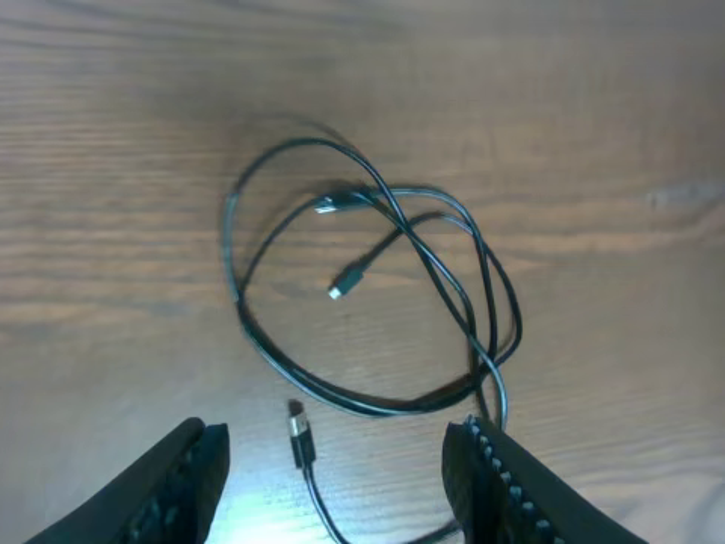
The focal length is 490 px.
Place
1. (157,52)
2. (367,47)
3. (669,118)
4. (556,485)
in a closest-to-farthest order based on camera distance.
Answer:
1. (556,485)
2. (157,52)
3. (367,47)
4. (669,118)

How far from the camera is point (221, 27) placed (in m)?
0.355

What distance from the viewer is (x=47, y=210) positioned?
31.0cm

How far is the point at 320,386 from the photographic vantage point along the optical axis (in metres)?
0.328

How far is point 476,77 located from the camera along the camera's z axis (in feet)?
1.287

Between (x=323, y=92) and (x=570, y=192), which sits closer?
(x=323, y=92)

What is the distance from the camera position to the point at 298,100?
1.175ft

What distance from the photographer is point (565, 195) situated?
0.391 m

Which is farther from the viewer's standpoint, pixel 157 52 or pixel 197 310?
pixel 157 52

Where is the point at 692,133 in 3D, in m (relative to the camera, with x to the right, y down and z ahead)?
(0.280, -0.117, 0.427)

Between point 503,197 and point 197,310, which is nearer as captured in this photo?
point 197,310

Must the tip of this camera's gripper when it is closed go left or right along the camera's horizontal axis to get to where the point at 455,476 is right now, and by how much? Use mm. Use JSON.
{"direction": "right", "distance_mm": 24}

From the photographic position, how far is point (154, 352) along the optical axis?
0.310 m

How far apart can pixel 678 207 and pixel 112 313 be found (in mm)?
440

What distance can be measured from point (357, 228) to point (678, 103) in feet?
1.006

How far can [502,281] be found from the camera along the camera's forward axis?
36.9 cm

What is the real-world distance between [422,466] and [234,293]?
0.565 ft

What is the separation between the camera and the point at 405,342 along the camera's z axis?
0.346 m

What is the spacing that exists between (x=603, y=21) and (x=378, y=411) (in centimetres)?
37.7

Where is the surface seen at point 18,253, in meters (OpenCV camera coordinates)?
(-0.221, -0.012, 0.302)

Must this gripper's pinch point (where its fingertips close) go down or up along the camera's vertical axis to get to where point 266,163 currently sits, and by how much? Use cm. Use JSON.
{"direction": "up", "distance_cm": 11.0}

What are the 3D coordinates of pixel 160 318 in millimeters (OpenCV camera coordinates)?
(-132, 30, 314)

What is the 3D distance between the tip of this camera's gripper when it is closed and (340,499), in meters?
0.253

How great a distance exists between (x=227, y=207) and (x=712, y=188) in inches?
15.61

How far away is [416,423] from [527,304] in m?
0.121

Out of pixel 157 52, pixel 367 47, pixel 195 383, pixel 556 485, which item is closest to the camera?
pixel 556 485

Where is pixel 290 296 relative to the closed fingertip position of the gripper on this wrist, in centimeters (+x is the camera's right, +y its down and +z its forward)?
(-4.4, -1.7, 23.9)
